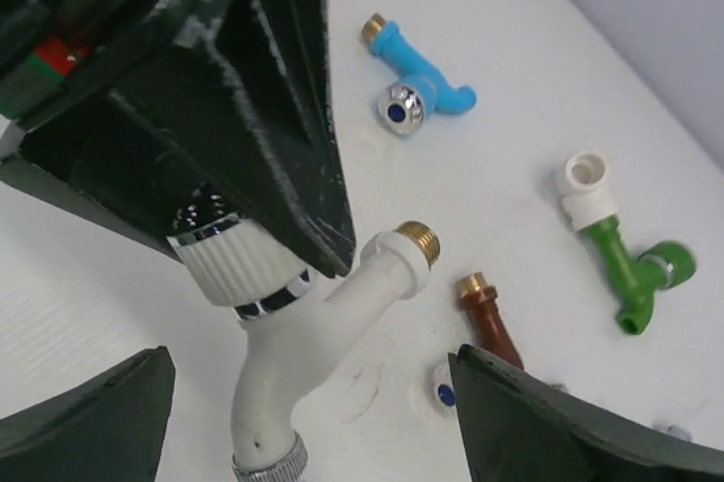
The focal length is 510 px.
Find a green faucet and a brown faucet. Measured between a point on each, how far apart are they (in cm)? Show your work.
Green faucet: at (623, 260), depth ~ 41.3 cm
Brown faucet: at (492, 325), depth ~ 35.5 cm
Difference across the image ~ 13.7 cm
Depth difference = 41.3 - 35.5 = 5.8 cm
Total distance = sqrt(difference across the image**2 + depth difference**2) = sqrt(13.7**2 + 5.8**2) = 14.9 cm
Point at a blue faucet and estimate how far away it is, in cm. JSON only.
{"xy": [426, 89], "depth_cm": 38.2}
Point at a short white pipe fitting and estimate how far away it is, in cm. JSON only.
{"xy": [586, 188], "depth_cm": 39.9}
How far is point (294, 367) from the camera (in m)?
0.155
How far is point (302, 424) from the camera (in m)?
0.315
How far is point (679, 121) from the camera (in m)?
0.536
